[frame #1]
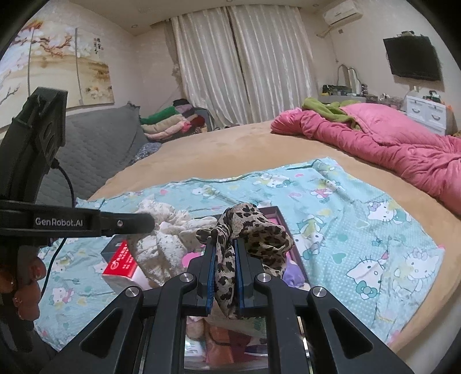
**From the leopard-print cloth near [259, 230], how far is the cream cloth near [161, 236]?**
8.7 centimeters

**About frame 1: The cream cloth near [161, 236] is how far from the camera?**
15.0 centimeters

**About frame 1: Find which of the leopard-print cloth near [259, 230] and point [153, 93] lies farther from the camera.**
point [153, 93]

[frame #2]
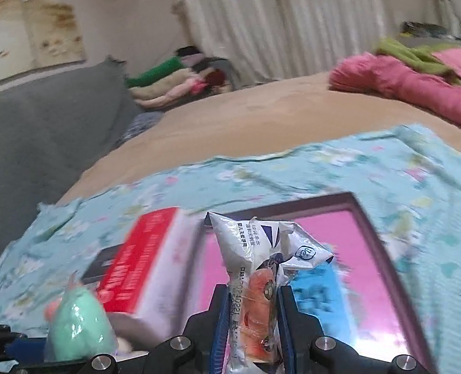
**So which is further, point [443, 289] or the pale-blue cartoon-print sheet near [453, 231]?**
the pale-blue cartoon-print sheet near [453, 231]

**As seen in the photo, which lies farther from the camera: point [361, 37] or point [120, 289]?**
point [361, 37]

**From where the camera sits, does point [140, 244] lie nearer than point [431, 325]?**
no

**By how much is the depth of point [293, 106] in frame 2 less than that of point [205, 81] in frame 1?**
141.6 centimeters

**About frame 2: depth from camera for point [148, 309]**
21.2 centimeters

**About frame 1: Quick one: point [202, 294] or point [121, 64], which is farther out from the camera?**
point [121, 64]

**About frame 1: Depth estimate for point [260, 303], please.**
6.7 centimeters

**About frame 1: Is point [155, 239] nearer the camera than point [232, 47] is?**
yes

